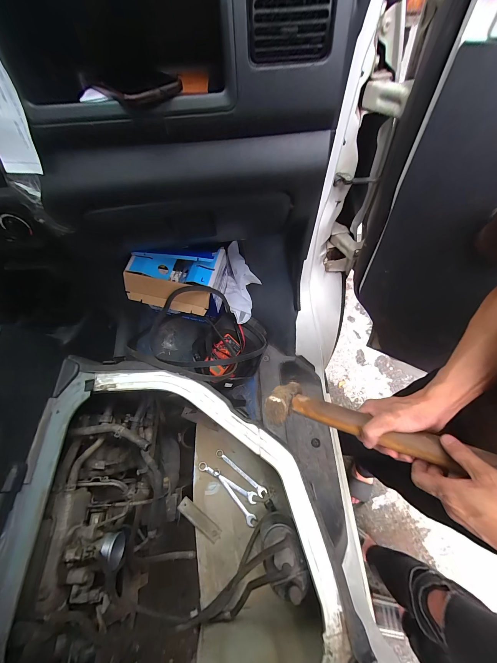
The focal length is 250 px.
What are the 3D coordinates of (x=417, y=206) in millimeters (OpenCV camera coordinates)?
(308, -228, 453)

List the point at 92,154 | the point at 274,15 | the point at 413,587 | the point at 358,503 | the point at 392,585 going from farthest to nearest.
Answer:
the point at 358,503 → the point at 392,585 → the point at 413,587 → the point at 92,154 → the point at 274,15

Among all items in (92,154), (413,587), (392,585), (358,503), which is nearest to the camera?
(92,154)

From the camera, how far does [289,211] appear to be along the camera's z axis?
0.483 m

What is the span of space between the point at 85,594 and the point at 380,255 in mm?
902

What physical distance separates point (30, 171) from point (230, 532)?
829mm

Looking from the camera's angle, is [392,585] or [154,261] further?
[392,585]

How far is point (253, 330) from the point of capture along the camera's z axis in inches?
31.60

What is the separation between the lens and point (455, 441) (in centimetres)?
33.0

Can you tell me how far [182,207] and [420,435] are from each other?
52.4 cm

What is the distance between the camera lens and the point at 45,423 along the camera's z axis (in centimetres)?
53.5

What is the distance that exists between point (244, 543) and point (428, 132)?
2.960 feet

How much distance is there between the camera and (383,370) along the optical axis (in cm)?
137.5

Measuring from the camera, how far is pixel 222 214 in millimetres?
473

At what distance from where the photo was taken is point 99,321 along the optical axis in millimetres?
736

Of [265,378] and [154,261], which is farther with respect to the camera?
[265,378]

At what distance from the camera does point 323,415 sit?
1.357ft

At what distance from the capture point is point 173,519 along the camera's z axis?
692 mm

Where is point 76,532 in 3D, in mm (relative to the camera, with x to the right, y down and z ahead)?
(-350, 410, 505)

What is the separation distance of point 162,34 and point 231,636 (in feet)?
3.301

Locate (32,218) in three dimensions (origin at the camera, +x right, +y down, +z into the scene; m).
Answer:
(-0.369, -0.193, 0.424)

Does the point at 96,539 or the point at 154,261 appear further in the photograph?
the point at 154,261

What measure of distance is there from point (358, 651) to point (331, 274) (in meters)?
0.772
